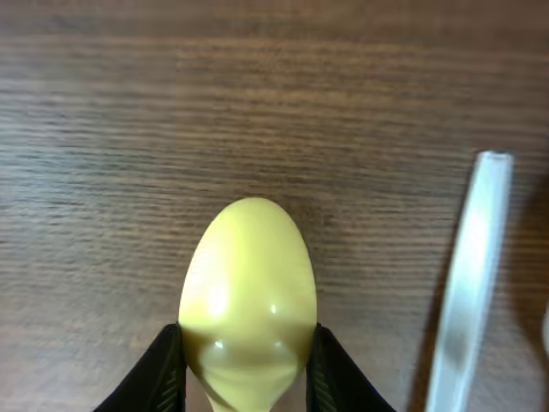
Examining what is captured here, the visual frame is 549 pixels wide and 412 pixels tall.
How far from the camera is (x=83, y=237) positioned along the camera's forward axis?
0.109m

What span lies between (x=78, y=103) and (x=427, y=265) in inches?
4.38

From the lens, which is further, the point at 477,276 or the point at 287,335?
the point at 477,276

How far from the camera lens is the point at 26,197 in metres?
0.107

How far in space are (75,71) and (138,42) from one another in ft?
0.066

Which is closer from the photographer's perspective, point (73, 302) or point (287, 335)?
point (287, 335)

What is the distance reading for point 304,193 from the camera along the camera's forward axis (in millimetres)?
108

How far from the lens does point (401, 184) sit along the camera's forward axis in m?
0.108

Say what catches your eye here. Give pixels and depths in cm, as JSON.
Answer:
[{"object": "yellow spoon", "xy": [246, 293], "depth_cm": 8.7}]

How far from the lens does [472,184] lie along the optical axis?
10.8 centimetres

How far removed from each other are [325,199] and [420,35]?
0.051 m

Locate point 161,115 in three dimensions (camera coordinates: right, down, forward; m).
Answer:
(-0.033, -0.026, 0.105)

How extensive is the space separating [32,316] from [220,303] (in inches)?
2.71

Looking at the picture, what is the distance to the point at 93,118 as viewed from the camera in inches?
4.13

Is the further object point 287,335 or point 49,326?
point 49,326

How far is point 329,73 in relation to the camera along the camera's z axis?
0.343ft

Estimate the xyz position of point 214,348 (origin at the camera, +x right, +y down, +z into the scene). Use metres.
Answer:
(-0.014, 0.034, 0.087)

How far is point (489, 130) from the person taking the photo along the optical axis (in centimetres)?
10.7
